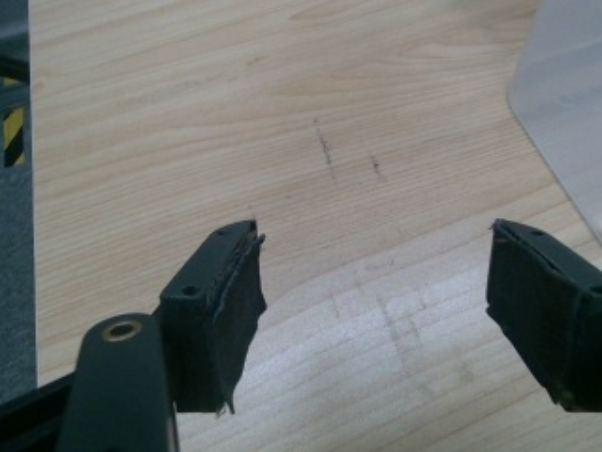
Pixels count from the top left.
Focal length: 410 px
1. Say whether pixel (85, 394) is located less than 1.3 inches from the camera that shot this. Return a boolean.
false
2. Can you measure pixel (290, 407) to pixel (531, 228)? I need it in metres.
about 0.114 metres
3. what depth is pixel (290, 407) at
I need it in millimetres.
about 160 millimetres
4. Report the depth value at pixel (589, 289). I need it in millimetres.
about 66 millimetres
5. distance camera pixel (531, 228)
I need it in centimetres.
about 9.0 centimetres
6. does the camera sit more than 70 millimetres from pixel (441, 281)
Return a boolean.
true
